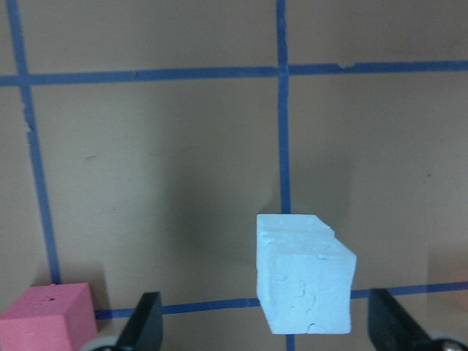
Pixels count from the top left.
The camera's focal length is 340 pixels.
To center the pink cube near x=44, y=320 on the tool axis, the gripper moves 7.1 in left and 3.2 in down.
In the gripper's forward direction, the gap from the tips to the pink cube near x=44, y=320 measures 4.9 in.
